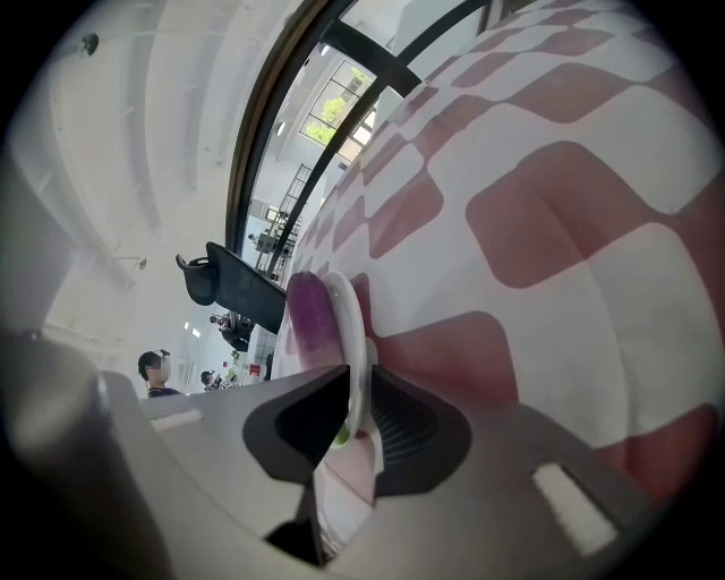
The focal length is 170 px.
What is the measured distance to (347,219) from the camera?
257mm

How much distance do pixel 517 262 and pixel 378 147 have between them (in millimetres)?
292

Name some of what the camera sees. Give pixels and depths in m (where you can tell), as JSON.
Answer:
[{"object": "white plate", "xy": [352, 324]}, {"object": "eggplant", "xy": [306, 324], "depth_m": 0.148}]

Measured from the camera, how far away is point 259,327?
0.984 metres

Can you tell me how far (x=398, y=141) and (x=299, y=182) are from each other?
6629 mm

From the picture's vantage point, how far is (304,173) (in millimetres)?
5350

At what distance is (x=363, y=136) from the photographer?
15.625 feet

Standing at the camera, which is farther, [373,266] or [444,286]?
[373,266]

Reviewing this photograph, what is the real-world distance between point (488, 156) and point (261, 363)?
119.4cm

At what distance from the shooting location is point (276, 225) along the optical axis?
4856 millimetres

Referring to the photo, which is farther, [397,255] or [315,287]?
[315,287]

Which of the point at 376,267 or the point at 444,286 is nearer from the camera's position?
the point at 444,286

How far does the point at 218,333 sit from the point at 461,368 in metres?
4.841

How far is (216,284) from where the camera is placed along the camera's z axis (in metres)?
0.658

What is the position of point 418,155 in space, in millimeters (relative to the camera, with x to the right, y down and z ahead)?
(57, -136, 150)

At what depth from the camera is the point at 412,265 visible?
0.396 ft

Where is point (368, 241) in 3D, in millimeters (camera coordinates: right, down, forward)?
(5, -48, 183)

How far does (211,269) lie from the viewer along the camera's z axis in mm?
575
